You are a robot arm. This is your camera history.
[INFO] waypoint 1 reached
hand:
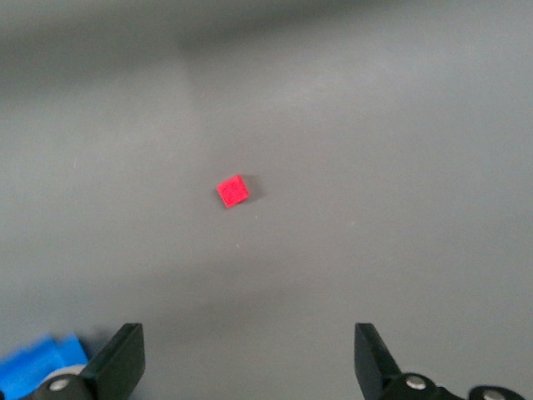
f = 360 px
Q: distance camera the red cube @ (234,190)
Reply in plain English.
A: 21.6 inches, roughly.
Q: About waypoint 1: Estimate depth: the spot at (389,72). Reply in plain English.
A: It's roughly 21.3 inches from the lens.
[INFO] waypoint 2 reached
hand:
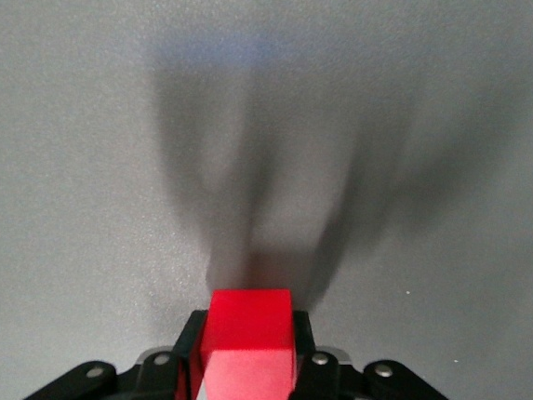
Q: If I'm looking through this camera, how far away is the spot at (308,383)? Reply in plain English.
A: Looks like 3.9 inches.
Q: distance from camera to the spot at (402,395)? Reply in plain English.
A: 3.8 inches from the camera.
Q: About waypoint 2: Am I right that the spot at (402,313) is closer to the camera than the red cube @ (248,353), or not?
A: No.
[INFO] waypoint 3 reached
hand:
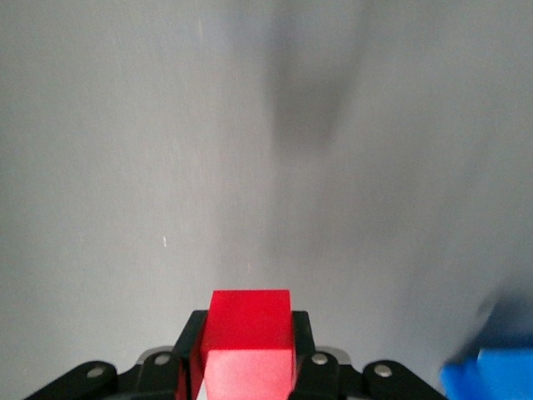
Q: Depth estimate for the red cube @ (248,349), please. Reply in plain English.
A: The red cube @ (248,349) sits about 4.8 inches away.
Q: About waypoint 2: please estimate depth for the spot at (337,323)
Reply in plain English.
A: 6.8 inches.
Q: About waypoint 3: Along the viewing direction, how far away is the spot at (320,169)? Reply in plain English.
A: 9.9 inches or so.
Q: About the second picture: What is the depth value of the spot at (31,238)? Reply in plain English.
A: It's roughly 6.0 inches from the lens.
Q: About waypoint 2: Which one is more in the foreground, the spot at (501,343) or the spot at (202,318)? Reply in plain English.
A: The spot at (202,318), I think.
